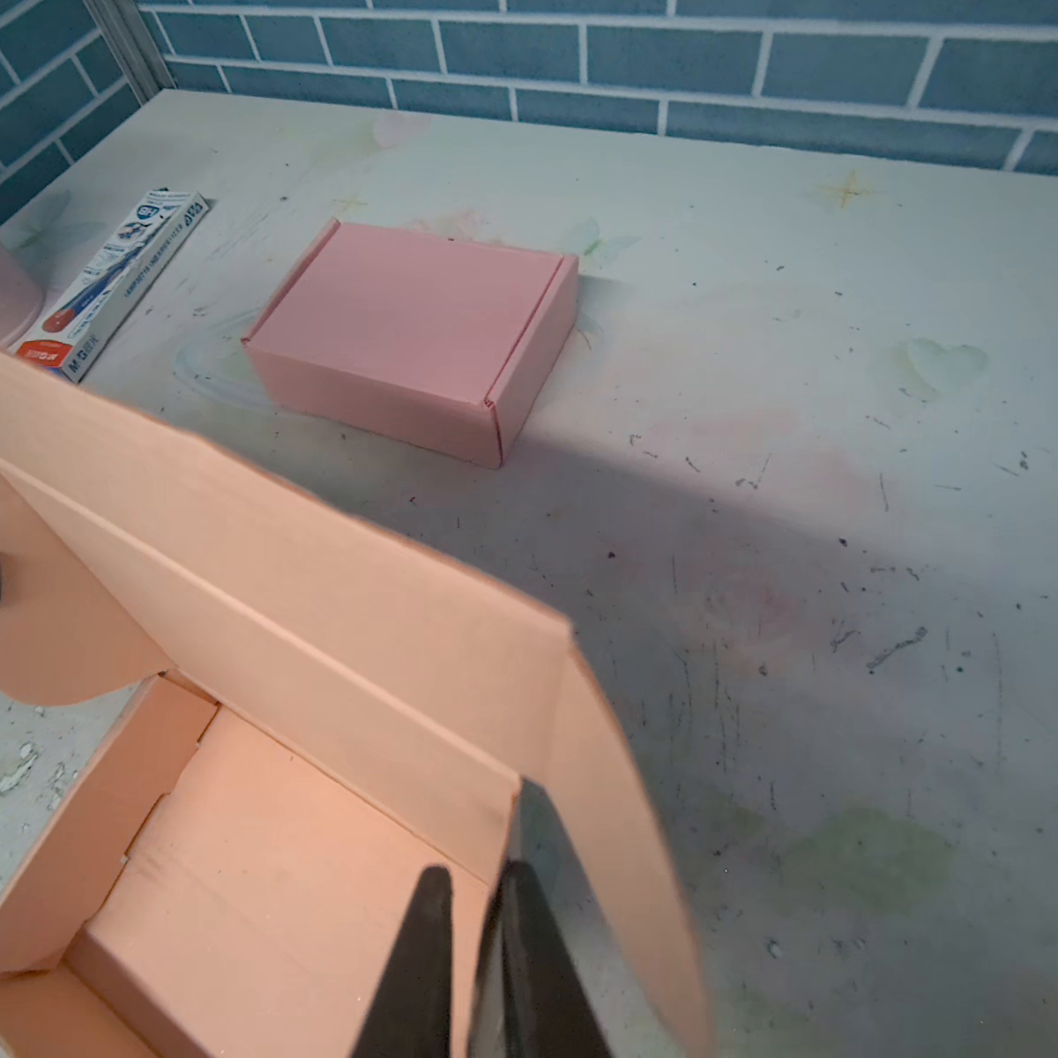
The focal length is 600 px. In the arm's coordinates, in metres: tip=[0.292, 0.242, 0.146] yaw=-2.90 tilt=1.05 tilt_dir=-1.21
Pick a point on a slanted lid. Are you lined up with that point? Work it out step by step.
Slanted lid: pixel (408, 310)
Spot straight below the gripper: (541, 933)
Gap right in the picture ≈ -0.046 m
Gap up in the picture ≈ 0.258 m
Picture right, in the arm's axes = (cos(yaw), sin(yaw)) = (cos(-2.90), sin(-2.90)) = (-0.971, -0.239)
Picture up, in the arm's axes = (-sin(yaw), cos(yaw)) = (0.239, -0.971)
Move = gap right × picture right + gap up × picture up = -0.046 × (-0.971, -0.239) + 0.258 × (0.239, -0.971) = (0.106, -0.240) m
New position = tip + move = (0.292, 0.242) + (0.106, -0.240) = (0.398, 0.002) m
Distance to move = √(0.106² + (-0.240)²) = 0.262 m
Lined up (within 0.02 m)? 0.262 ≥ 0.02, so no
